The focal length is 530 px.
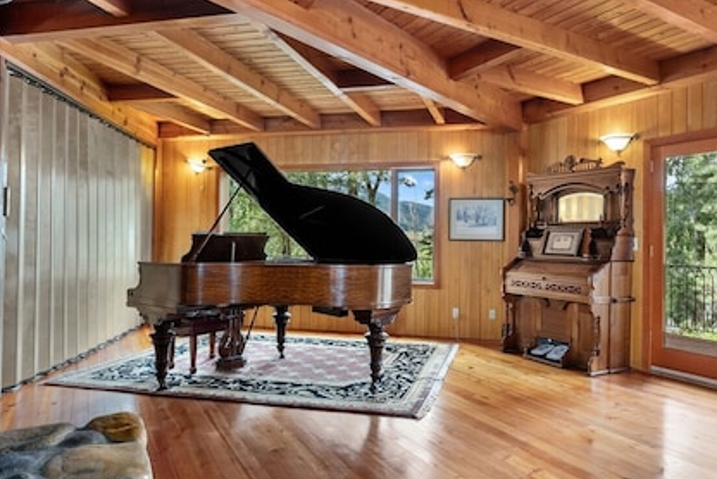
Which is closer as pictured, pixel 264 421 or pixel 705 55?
pixel 264 421

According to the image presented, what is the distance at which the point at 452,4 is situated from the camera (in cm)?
309

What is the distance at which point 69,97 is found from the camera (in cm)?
469

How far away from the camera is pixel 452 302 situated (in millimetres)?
5896

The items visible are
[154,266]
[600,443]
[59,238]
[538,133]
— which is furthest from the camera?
[538,133]

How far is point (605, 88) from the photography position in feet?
15.2

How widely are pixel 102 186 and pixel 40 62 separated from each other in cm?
136

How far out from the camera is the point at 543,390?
3.84m

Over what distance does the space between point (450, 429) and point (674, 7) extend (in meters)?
2.76

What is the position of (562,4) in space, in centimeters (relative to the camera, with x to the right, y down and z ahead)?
(130, -150, 326)

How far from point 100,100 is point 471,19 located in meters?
3.87

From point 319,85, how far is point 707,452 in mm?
4222

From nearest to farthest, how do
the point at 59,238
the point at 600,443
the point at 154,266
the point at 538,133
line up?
the point at 600,443
the point at 154,266
the point at 59,238
the point at 538,133

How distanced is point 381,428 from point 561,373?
80.5 inches

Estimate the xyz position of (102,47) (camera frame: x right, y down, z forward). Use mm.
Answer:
(-1942, -1471, 4172)

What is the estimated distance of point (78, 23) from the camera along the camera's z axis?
3.40 metres

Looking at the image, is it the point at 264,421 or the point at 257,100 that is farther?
the point at 257,100

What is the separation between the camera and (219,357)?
15.1 ft

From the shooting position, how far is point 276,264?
135 inches

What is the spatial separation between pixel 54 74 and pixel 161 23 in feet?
5.69

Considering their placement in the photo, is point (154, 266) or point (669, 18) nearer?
point (669, 18)

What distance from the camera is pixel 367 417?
3261mm

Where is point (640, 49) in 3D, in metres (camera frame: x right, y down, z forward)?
(2.19, -1.48, 3.93)
